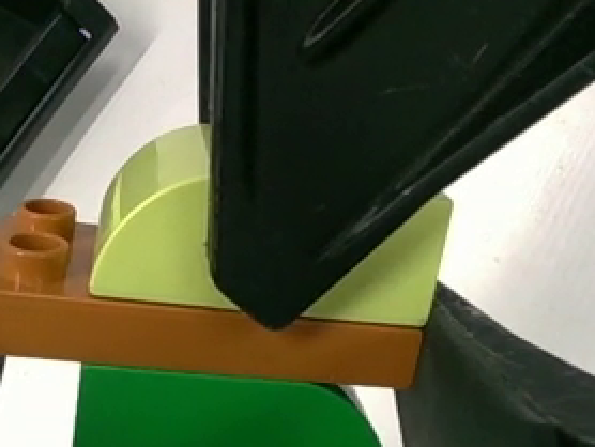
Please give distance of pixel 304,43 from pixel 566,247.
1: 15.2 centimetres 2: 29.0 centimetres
2

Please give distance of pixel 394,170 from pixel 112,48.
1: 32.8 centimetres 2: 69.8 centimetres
1

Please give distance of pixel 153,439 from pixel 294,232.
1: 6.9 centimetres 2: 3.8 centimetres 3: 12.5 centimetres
2

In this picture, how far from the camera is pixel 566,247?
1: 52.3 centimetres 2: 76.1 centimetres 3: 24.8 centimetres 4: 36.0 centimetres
4

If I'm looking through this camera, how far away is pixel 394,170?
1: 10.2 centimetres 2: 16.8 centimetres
1

